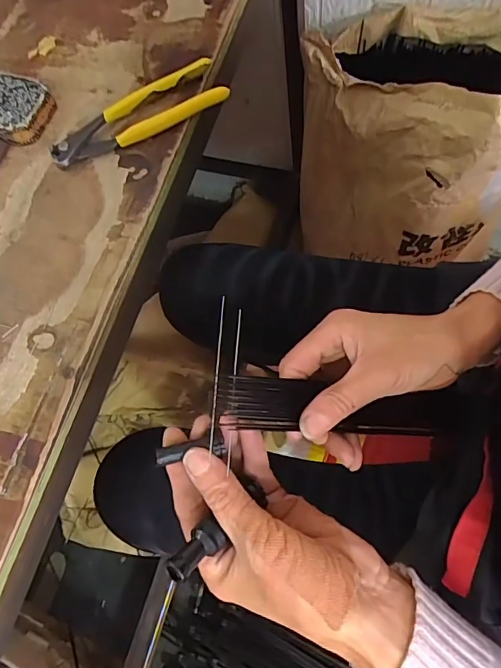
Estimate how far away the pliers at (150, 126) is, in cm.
41.0
